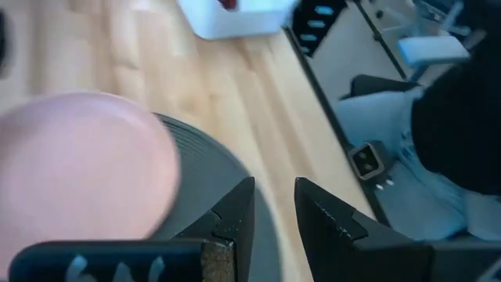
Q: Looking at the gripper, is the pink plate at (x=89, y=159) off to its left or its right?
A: left
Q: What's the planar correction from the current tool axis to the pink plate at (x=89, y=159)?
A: 7.6 in left, then 2.2 in down
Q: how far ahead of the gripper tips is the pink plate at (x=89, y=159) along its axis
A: ~6.3 in
